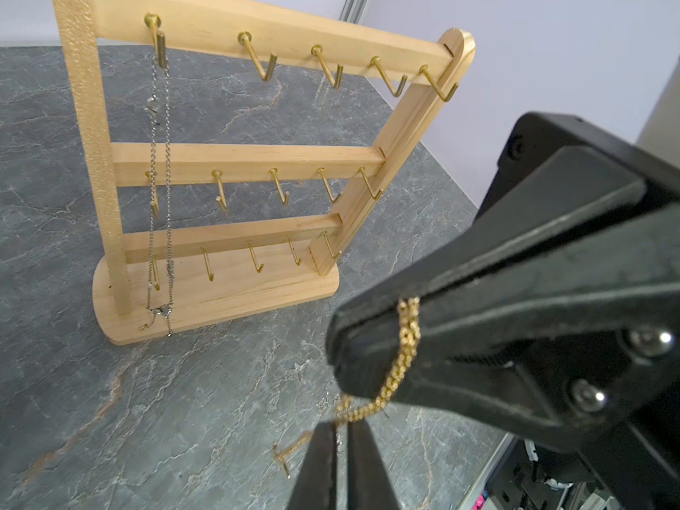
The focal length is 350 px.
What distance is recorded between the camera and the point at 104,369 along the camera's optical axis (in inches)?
11.84

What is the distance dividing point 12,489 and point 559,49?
0.797 m

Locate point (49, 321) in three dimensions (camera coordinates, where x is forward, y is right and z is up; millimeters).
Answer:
(302, -254, -54)

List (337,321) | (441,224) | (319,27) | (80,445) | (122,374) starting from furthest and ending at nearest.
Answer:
(441,224) → (122,374) → (80,445) → (319,27) → (337,321)

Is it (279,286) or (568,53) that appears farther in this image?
(568,53)

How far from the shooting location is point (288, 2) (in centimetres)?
66.8

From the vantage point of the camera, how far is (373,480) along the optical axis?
0.073 meters

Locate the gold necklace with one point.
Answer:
(403, 340)

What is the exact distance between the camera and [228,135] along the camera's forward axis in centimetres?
49.7

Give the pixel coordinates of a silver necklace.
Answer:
(156, 108)

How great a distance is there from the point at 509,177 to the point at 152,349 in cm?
33.1

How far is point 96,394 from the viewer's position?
11.41 inches

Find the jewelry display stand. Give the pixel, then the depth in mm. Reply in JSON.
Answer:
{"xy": [242, 158], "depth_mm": 236}

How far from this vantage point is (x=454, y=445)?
39.5 centimetres

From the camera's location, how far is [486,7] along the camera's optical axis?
23.50 inches

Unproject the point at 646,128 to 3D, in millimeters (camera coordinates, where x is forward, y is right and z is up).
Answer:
(89, 79, 31)

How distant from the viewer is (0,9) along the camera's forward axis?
1.390 ft

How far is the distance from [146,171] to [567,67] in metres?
0.629

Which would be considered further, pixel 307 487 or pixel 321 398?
pixel 321 398

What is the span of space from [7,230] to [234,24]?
32.2cm
